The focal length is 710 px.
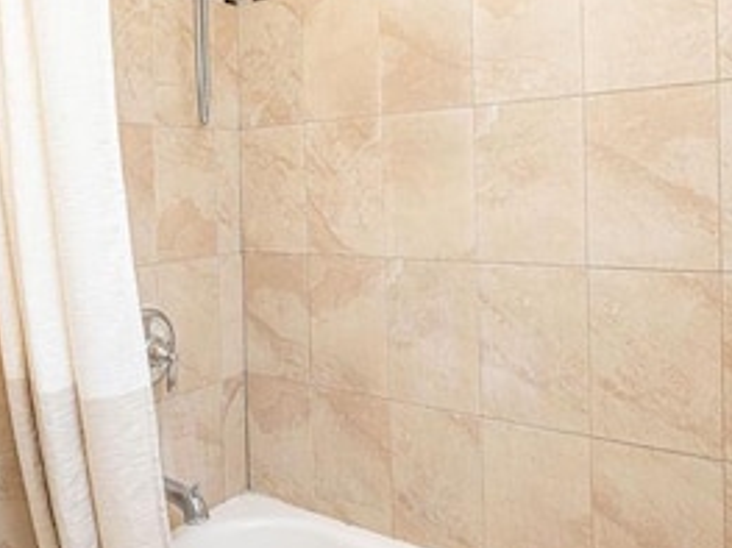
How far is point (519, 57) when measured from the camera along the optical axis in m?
1.32

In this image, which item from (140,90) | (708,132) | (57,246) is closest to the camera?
(57,246)

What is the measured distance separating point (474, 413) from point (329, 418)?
1.11ft

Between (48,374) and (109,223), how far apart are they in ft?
0.82

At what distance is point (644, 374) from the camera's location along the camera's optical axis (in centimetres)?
129

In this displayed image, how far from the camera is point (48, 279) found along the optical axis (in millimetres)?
1017

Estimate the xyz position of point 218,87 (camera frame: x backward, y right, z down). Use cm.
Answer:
(-159, -35, -44)

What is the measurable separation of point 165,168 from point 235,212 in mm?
232

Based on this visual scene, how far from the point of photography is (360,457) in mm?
1598

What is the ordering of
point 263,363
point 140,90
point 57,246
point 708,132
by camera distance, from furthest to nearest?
point 263,363 → point 140,90 → point 708,132 → point 57,246

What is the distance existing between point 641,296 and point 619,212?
142 millimetres

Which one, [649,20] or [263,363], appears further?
[263,363]

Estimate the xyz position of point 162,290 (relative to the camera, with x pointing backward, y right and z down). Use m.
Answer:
(-1.50, -0.45, 0.03)

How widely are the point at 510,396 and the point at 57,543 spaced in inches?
33.2

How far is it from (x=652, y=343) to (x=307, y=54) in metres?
0.88

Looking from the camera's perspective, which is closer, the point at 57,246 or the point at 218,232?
the point at 57,246

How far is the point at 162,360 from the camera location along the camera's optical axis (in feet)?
4.71

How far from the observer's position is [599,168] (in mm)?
1279

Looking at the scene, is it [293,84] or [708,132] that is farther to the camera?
[293,84]

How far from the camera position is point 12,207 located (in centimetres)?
101

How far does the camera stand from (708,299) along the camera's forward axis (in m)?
1.23

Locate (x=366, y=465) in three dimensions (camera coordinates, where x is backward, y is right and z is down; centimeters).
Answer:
(-159, -2, 40)

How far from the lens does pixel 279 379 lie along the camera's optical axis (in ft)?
5.52
